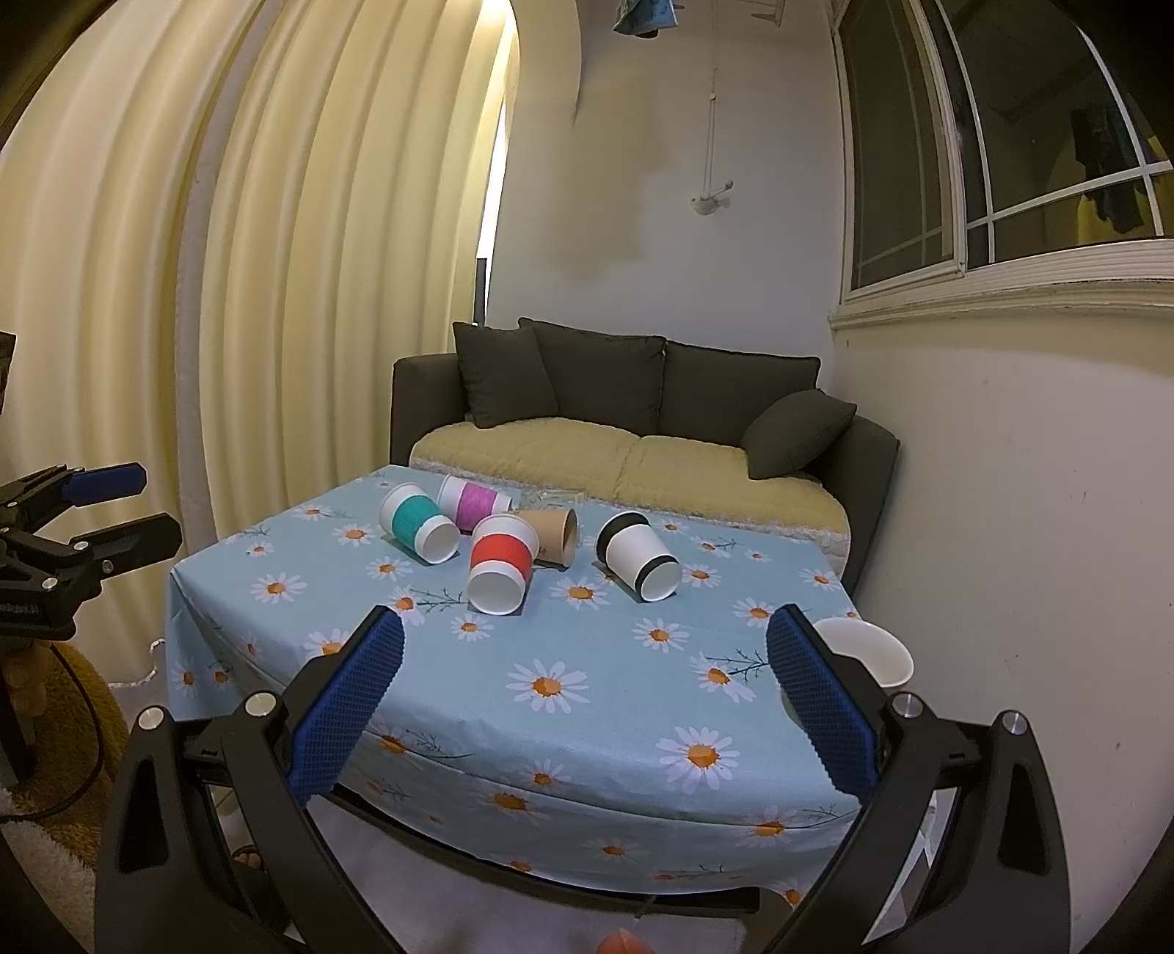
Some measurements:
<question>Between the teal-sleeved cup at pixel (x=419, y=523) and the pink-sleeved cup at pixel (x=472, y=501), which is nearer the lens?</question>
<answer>the teal-sleeved cup</answer>
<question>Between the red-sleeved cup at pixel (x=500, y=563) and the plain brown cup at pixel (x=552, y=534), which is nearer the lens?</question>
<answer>the red-sleeved cup</answer>
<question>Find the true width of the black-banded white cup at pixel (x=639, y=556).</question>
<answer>0.067 meters</answer>
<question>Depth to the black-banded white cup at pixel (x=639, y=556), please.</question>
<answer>0.478 meters</answer>
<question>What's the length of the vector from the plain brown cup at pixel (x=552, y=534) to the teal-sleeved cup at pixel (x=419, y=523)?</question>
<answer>0.153 meters</answer>
